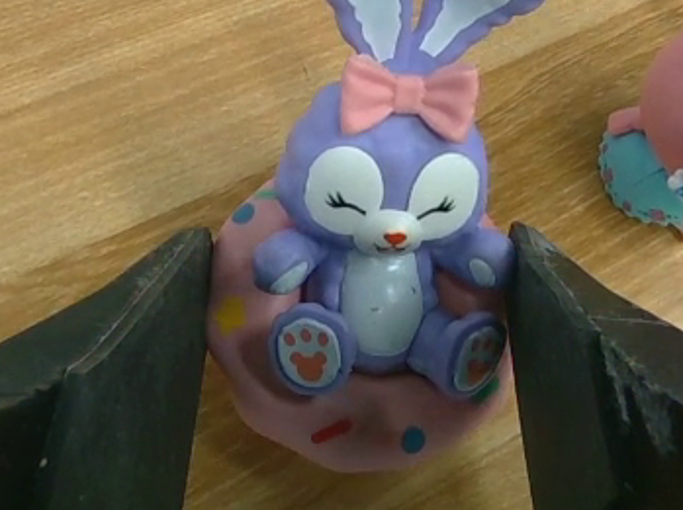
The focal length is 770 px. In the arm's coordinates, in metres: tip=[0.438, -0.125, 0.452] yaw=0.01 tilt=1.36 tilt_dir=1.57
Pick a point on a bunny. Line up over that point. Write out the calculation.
Bunny: pixel (378, 182)
Where the gripper would land: (357, 247)
Offset right in the image ≈ 0.003 m
Offset up in the image ≈ -0.007 m (as if seen from straight overhead; perspective puts the point's pixel above the landing spot)
Image right, in the arm's axes = (cos(yaw), sin(yaw)) = (cos(0.01), sin(0.01)) = (1.000, 0.010)
Image up, in the arm's axes = (-sin(yaw), cos(yaw)) = (-0.010, 1.000)
Move = offset right × image right + offset up × image up = 0.003 × (1.000, 0.010) + (-0.007) × (-0.010, 1.000) = (0.003, -0.007) m
New position = tip + move = (0.438, -0.125) + (0.003, -0.007) = (0.441, -0.132) m
Length of the move = √(0.003² + (-0.007)²) = 0.008 m
Already lined up (within 0.02 m)? 0.008 < 0.02, so yes
